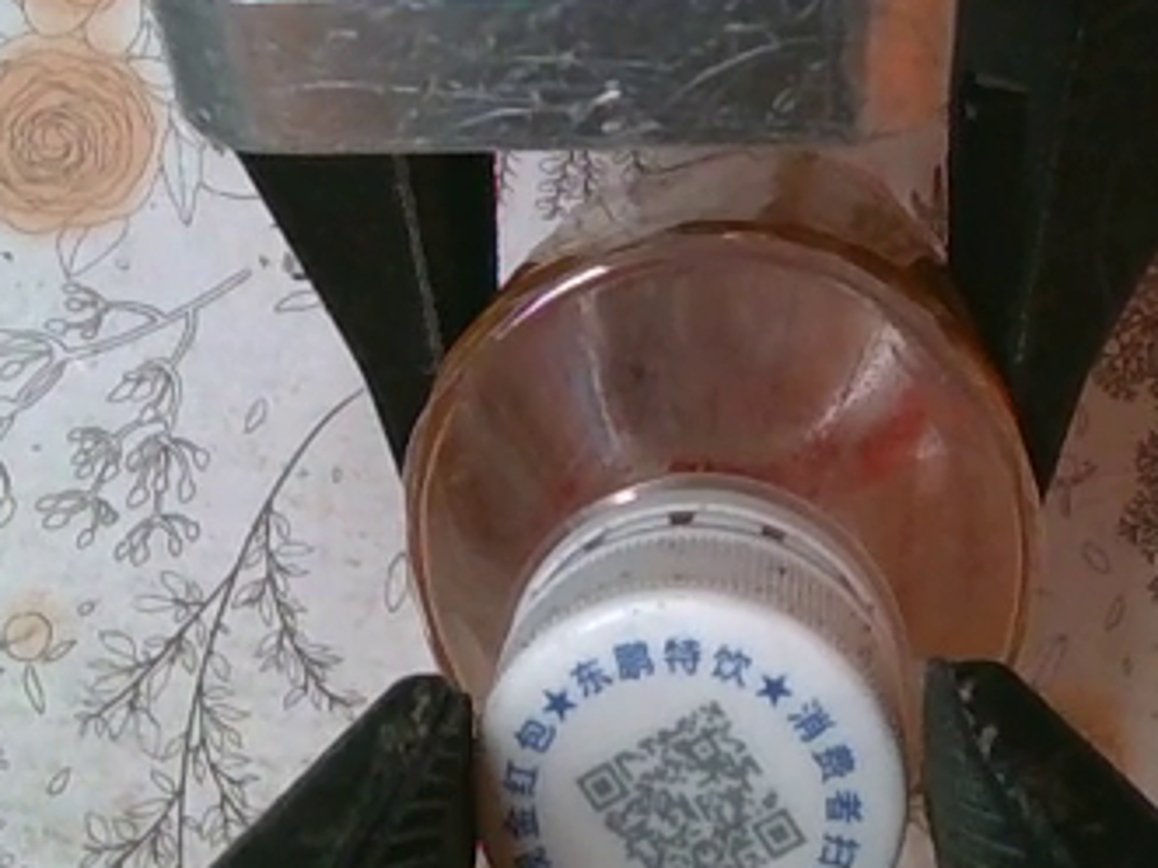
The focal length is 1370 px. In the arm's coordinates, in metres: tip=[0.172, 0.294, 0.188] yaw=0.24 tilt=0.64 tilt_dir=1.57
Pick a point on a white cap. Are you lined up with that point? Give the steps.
White cap: at (701, 768)
Where the gripper would land if it went straight down: (702, 731)
Error right in the image: about -0.001 m
Error up in the image: about -0.002 m
Image right, in the arm's axes = (cos(yaw), sin(yaw)) = (cos(0.24), sin(0.24)) = (0.971, 0.238)
Image up, in the arm's axes = (-sin(yaw), cos(yaw)) = (-0.238, 0.971)
Move = error right * image right + error up * image up = -0.001 * (0.971, 0.238) + (-0.002) * (-0.238, 0.971) = (0.000, -0.002) m
New position = tip + move = (0.172, 0.294) + (0.000, -0.002) = (0.172, 0.292) m
Distance to move = sqrt(0.000^2 + (-0.002)^2) = 0.002 m
Lined up (within 0.02 m)? 0.002 < 0.02, so yes
